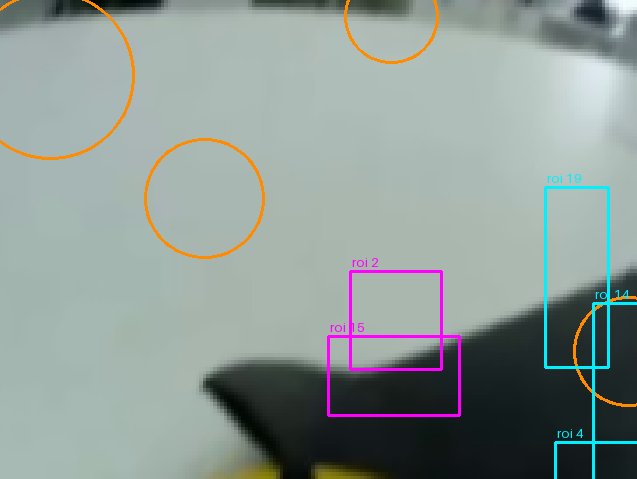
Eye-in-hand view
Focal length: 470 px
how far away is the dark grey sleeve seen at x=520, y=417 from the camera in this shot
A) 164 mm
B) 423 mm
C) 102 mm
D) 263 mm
A
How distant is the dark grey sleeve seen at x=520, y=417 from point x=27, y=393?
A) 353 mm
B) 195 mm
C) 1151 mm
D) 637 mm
B
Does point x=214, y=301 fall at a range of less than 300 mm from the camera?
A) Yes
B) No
A
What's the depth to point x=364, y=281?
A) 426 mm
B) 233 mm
B
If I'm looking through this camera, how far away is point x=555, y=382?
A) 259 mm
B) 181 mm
B
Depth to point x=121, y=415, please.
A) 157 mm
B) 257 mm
A
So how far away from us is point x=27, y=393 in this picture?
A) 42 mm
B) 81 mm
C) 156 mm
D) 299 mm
C
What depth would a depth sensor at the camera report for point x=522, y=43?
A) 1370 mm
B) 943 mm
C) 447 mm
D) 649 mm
B
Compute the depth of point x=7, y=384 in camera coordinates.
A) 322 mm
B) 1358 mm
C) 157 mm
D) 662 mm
C
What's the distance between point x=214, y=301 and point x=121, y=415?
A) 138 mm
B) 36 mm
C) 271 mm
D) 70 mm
D
